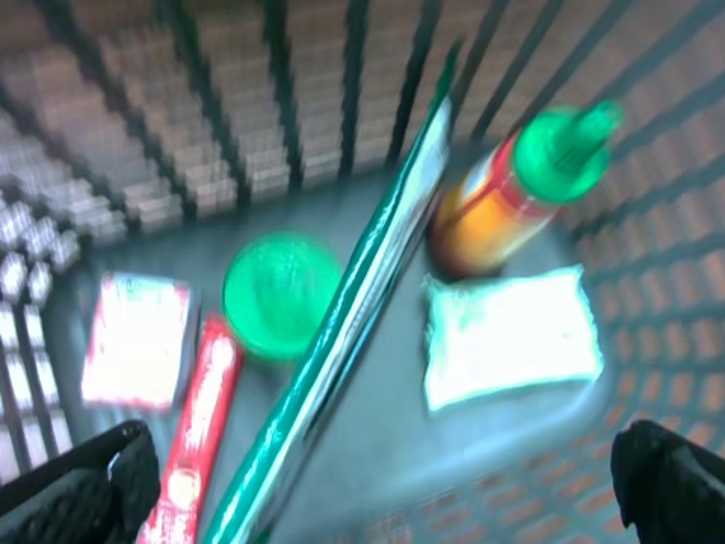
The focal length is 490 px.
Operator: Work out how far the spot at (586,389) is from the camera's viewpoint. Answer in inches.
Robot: 13
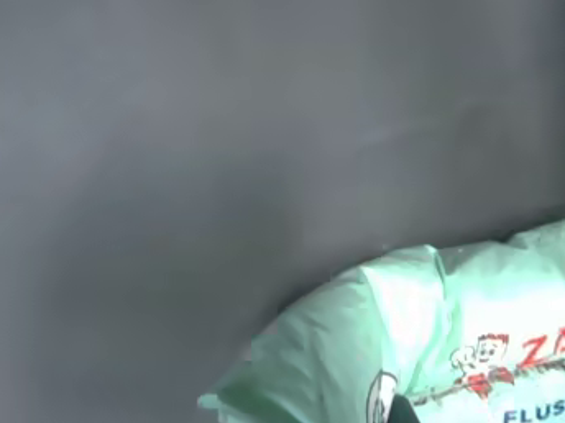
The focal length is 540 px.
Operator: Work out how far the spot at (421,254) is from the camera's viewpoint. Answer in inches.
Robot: 5
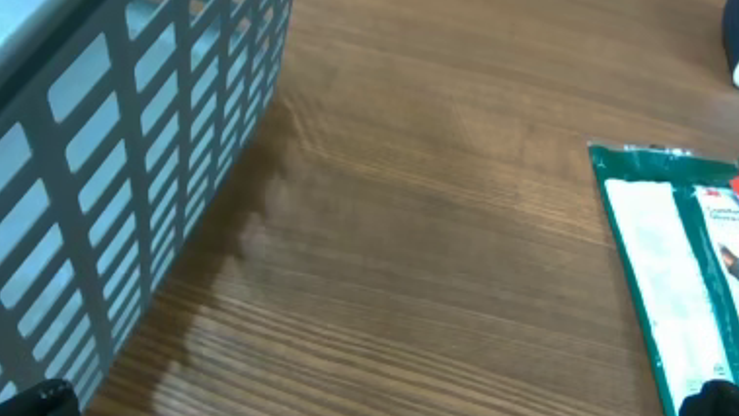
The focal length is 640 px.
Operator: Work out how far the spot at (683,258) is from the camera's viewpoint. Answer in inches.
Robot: 18
